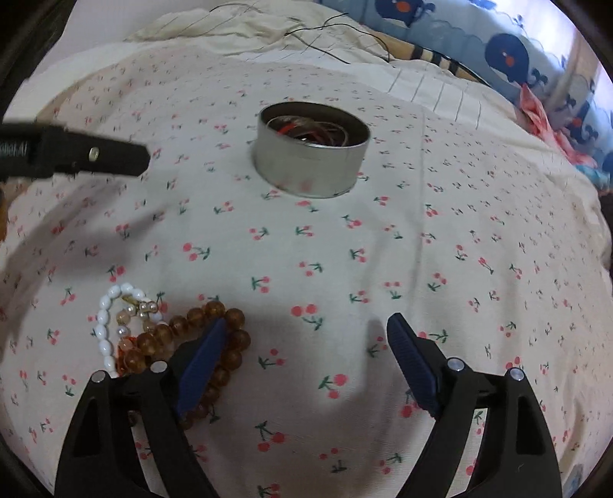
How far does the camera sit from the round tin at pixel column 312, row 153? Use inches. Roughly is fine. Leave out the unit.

6

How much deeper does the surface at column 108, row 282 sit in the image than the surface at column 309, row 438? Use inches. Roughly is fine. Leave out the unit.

1

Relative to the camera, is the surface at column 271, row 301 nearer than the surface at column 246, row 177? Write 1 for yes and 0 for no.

1

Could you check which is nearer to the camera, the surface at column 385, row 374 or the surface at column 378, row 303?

surface at column 385, row 374

